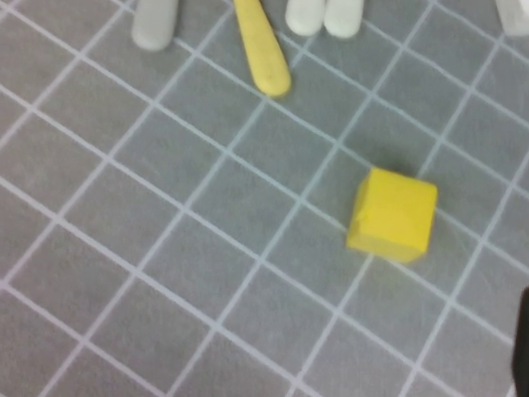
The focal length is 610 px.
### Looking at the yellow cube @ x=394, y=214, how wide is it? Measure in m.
Something like 0.04 m.

